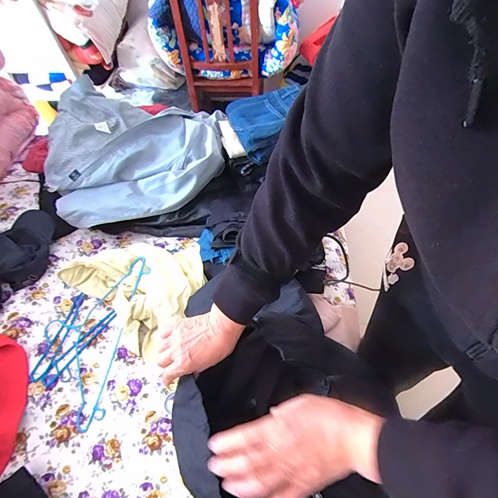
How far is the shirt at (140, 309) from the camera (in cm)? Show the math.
Opposite edges: (63, 267), (152, 360)
True size ≈ 35.1 cm
Size in the image = √((152 − 63)² + (360 − 267)²) = 129 px
Focal length ≈ 300 px
Depth = focal length × true size ÷ size in the image = 300 × 35.1 ÷ 129 = 81.6 cm
